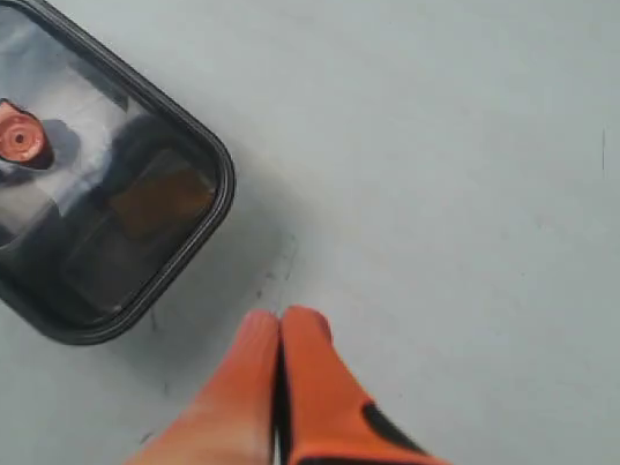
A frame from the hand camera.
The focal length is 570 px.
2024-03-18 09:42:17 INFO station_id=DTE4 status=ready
Operator: Please determine whether the box at (69, 156) is closer to the camera than the point at (383, 321).
Robot: yes
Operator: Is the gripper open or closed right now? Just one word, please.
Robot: Closed
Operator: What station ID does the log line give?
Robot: DTE4
Operator: What's the z-distance of the spot at (162, 203) from the camera (millimeters)?
Robot: 338 millimeters
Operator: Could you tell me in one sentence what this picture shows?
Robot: An orange gripper points at a pale, lightly marked surface, with a black-rimmed container at the upper left that has a round reddish-orange object on or in it.
